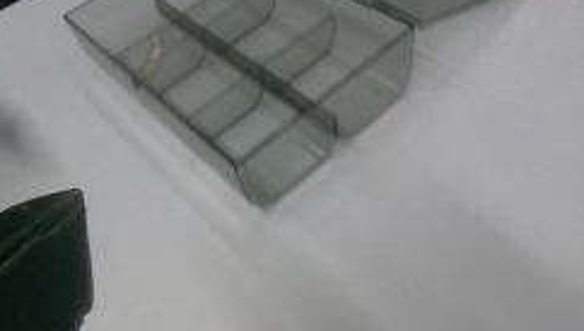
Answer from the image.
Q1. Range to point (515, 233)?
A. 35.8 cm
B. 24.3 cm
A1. B

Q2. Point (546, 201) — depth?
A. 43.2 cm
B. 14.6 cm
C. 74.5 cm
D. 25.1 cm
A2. D

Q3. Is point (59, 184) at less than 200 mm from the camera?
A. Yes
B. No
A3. B

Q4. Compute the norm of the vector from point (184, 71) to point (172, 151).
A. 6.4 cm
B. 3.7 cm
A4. A

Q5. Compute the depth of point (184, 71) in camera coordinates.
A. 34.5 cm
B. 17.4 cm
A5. A

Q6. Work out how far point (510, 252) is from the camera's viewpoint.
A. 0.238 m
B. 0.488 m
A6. A

